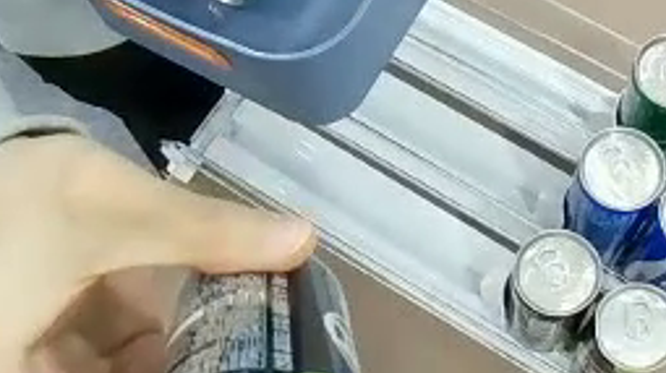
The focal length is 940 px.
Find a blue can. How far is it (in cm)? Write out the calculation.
Position in the image: (617, 183)
Edge pixels: (578, 168), (644, 211)
Span in the image = sqrt((644 - 578)^2 + (211 - 168)^2) = 79 px
Physical span: about 4.6 cm
Distance = focal length * physical span / span in the image = 940 * 4.6 / 79 = 54.7 cm
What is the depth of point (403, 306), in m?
0.66
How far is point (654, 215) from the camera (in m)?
0.53
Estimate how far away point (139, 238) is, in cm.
27.2
